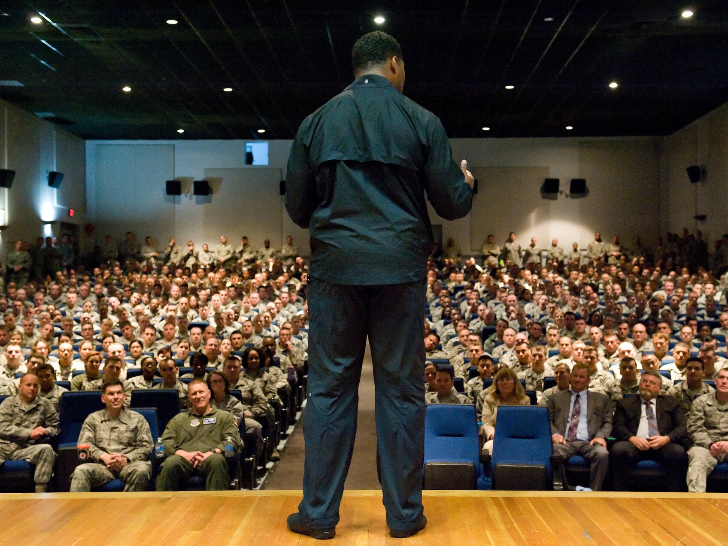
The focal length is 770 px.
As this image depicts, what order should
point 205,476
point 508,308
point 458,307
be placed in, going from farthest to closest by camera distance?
point 458,307, point 508,308, point 205,476

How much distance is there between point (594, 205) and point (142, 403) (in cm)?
1633

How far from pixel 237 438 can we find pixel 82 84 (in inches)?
447

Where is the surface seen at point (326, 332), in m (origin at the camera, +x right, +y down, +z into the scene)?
(-0.11, 0.17, 2.22)

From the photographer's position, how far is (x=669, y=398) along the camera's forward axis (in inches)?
221

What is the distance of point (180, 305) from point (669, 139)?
14.1m

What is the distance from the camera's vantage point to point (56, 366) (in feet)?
26.1

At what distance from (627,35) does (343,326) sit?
35.6ft

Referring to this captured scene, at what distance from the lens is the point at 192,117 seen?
58.0 ft

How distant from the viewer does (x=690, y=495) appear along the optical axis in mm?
2458

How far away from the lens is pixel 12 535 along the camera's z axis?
208 cm

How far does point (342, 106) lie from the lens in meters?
2.21

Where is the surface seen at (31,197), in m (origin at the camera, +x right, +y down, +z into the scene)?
(-7.31, -1.66, 16.98)

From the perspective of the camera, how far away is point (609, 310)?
35.0 feet

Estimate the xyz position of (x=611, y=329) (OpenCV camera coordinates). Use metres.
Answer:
(3.07, 0.71, 9.51)

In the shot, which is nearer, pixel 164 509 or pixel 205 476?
pixel 164 509

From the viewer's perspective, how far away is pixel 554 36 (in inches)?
456

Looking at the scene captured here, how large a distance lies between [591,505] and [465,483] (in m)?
2.27

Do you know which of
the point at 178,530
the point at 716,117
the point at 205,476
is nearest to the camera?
the point at 178,530

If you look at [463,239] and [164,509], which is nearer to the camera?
[164,509]

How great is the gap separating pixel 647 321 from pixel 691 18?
4353mm

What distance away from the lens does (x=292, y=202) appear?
228 centimetres

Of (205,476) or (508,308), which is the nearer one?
(205,476)
